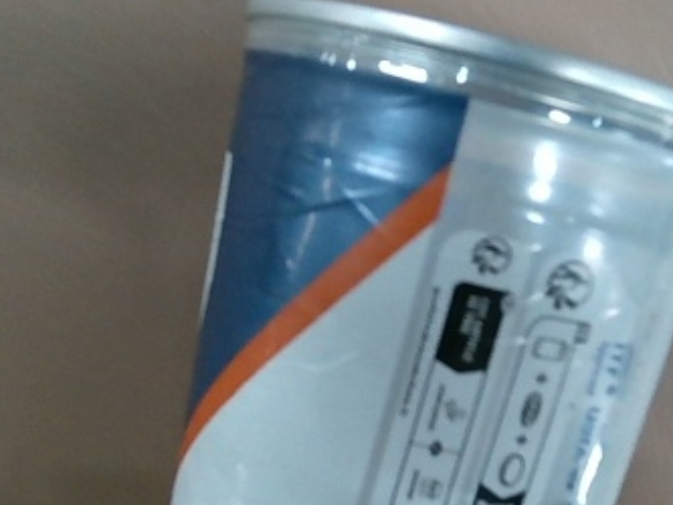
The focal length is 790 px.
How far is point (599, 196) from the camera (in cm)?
8.9
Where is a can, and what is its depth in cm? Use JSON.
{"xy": [465, 215], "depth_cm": 8.7}
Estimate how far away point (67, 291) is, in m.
0.162
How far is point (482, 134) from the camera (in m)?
0.085
